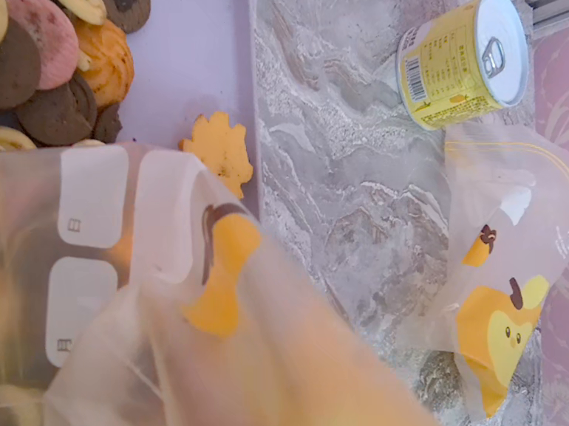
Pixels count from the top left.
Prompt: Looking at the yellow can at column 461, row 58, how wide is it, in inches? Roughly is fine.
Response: Maybe 4in.

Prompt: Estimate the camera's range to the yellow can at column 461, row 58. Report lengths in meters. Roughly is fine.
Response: Roughly 0.34m.

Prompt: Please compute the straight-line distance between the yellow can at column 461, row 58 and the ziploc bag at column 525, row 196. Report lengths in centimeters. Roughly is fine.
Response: Roughly 11cm in a straight line.

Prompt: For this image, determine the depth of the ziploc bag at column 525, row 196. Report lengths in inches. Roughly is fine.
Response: Roughly 14in from the viewpoint.

